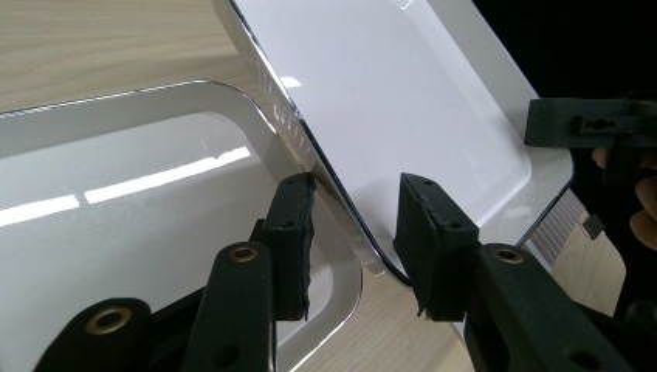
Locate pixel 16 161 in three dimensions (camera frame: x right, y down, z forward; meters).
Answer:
(-0.137, -0.011, 0.146)

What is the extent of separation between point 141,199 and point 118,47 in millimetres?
106

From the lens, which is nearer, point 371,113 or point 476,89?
point 371,113

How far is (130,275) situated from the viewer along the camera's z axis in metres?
0.15

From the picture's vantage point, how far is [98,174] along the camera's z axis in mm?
161

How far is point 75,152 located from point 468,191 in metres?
0.19

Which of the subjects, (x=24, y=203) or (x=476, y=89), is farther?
(x=476, y=89)

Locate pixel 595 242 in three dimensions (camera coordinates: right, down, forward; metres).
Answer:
(0.302, 0.064, 0.377)

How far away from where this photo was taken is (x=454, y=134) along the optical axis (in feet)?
0.57

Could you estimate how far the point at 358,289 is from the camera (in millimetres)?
195

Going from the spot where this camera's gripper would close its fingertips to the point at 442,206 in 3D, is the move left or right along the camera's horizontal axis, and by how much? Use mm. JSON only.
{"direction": "right", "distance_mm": 17}

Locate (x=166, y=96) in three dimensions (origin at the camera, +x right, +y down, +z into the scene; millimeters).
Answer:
(-86, -47, 178)

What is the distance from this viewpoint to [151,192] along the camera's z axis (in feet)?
0.55

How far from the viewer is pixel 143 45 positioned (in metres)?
0.21

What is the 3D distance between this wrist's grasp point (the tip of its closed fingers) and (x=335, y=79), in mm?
67

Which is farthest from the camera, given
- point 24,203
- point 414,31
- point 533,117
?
point 414,31

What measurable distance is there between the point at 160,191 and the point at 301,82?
93 mm

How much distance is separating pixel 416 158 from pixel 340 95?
46mm

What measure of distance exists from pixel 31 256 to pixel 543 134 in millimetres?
233

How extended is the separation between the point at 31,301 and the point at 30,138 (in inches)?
2.80

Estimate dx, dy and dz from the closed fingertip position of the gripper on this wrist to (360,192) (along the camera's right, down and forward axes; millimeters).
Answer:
(3, -5, 15)

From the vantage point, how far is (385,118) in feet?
0.52

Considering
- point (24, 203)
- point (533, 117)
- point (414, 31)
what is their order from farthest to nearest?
point (414, 31), point (533, 117), point (24, 203)

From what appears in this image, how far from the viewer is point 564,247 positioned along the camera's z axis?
1.114 feet

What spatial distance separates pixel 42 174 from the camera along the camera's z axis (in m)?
0.15

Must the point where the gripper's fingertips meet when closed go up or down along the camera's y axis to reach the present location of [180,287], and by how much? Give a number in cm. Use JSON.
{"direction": "down", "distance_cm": 3.9}
